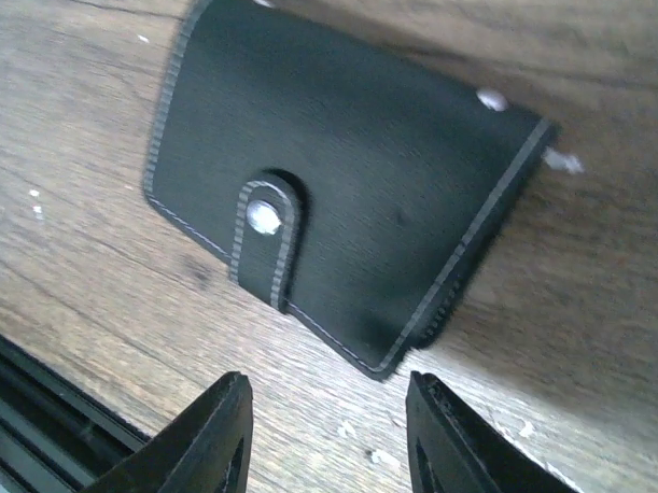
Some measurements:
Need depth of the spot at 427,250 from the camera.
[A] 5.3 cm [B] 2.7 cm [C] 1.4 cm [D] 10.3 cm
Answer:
D
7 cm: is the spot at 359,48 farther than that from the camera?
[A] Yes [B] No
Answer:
A
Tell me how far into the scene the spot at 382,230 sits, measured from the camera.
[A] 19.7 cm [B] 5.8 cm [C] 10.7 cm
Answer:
C
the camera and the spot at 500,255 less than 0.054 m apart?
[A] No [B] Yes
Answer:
A
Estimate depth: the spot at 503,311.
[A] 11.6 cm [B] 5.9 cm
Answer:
A
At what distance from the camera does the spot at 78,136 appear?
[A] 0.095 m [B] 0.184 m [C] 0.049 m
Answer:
B
